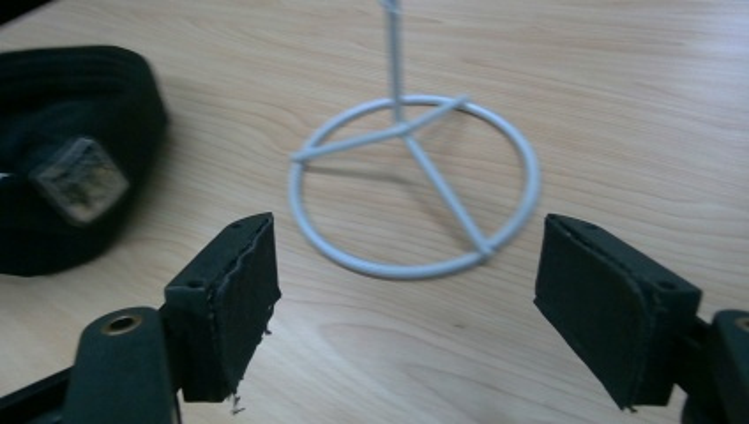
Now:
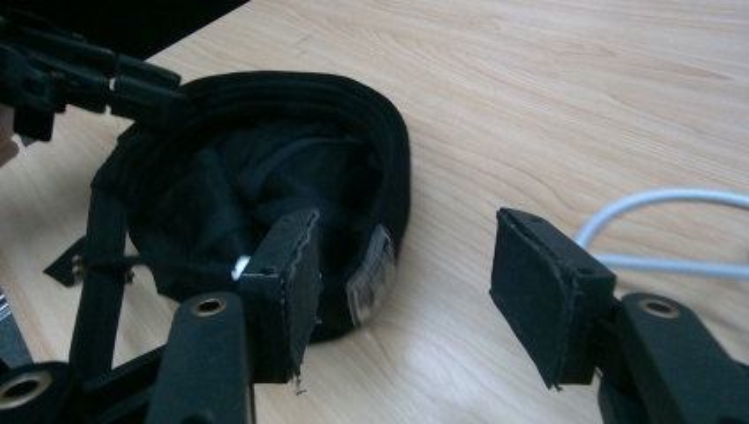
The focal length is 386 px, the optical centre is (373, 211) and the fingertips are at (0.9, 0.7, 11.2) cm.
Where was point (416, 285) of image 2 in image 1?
[173, 205]
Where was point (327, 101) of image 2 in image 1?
[100, 72]
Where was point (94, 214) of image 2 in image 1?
out of view
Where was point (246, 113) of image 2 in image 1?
[21, 92]
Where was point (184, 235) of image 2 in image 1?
out of view
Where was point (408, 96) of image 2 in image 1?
[195, 65]
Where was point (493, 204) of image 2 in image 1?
[249, 134]
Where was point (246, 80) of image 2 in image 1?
[13, 59]
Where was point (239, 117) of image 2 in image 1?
[14, 96]
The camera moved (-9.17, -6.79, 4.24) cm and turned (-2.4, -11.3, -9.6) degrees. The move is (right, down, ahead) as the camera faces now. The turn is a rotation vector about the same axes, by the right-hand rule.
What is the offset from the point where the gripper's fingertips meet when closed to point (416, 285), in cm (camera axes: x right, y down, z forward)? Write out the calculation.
Same point in image 1: (173, 205)
Lens distortion: small
Without the rotation = (173, 205) rotated by (2.4, 11.3, 9.6) degrees = (266, 165)
Parallax in x = 266 - 416 = -150 px
Pixels from centre = 266 - 373 = -107 px
Depth = (focal length × move right - pixels from centre × move ahead) / parallax = (386 × (-9.17) - (-107) × 4.24) / (-150) = (-3539.62 - (-453.68)) / (-150) = -3085.94 / (-150) = 20.6 cm
Right of the camera = (x - centre x) × depth / focal length = (416 - 373) × 20.6 / 386 = 2.3 cm
Down from the camera = (y - centre y) × depth / focal length = (285 - 211) × 20.6 / 386 = 3.9 cm
Offset = (right, down, depth) - fingertips = (2.3, 3.9, 20.6) - (0.9, 0.7, 11.2) = (1.4, 3.2, 9.4) cm
Would closing now pinch that exact spot? no
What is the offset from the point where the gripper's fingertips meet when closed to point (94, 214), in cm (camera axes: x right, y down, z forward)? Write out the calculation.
Same point in image 1: out of view, so can't triangulate
Depth ≈ 21.3 cm
Right of the camera ≈ -15.6 cm
Down from the camera ≈ 0.2 cm
Offset = (right, down, depth) - fingertips = (-15.6, 0.2, 21.3) - (0.9, 0.7, 11.2) = (-16.5, -0.5, 10.1) cm
Would closing now pinch that exact spot? no
